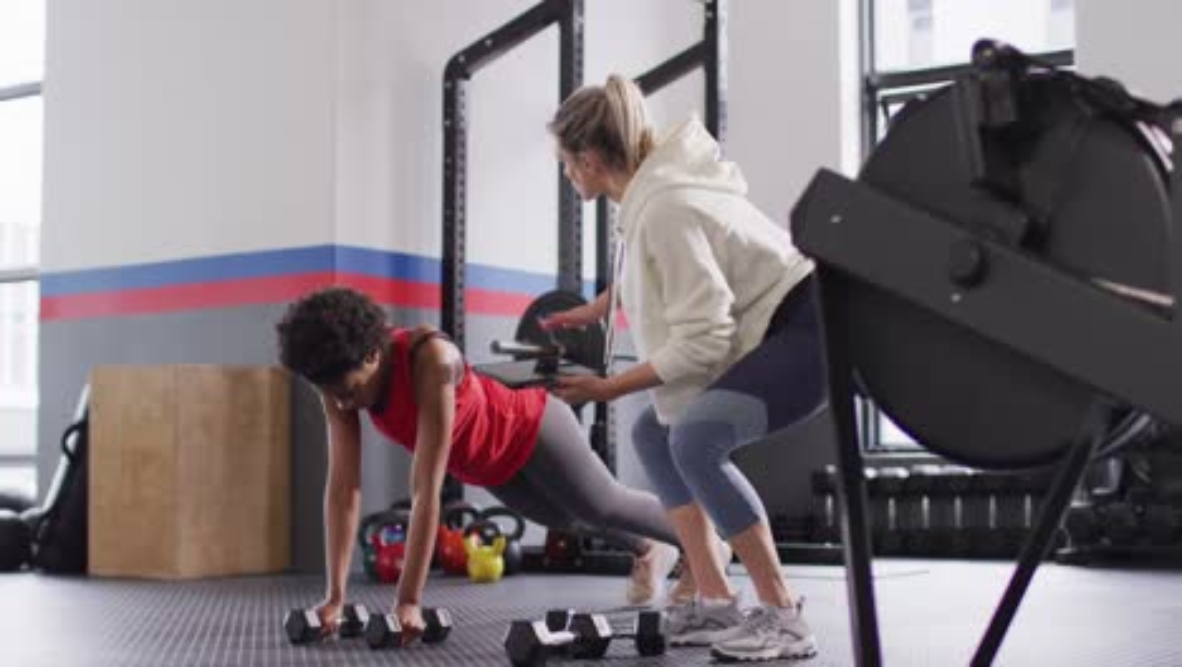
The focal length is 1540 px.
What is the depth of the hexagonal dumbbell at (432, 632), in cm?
309.3
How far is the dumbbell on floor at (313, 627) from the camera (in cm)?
322.5
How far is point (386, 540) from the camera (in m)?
5.258
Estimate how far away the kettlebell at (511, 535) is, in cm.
550.8
